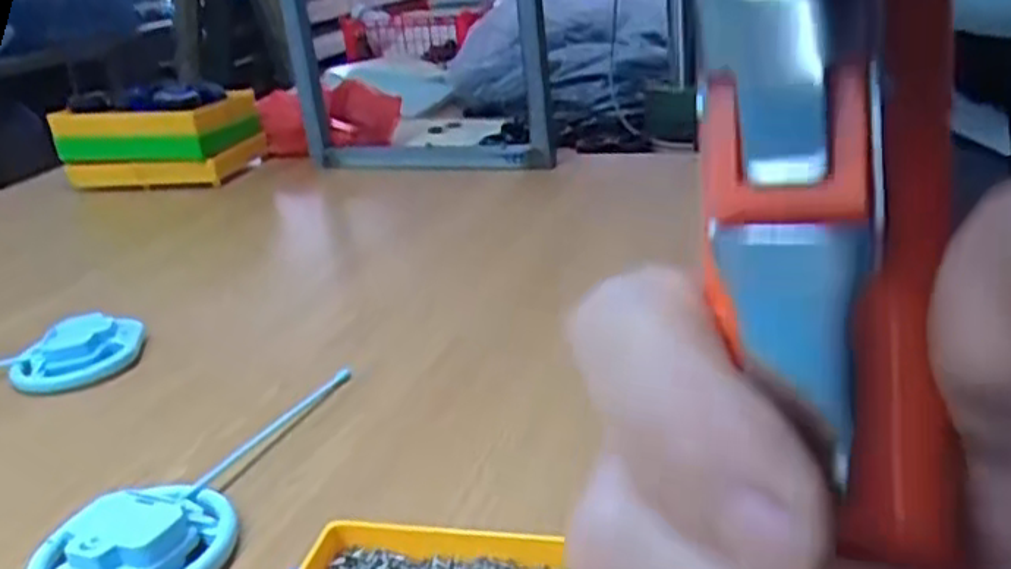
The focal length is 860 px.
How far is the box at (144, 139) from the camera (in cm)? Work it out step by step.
Edges: (59, 157), (264, 133)
Real size ≈ 29.9 cm
Size in the image = sqrt((264 - 59)^2 + (157 - 133)^2) = 206 px
Distance = focal length * real size / size in the image = 860 * 29.9 / 206 = 124.8 cm
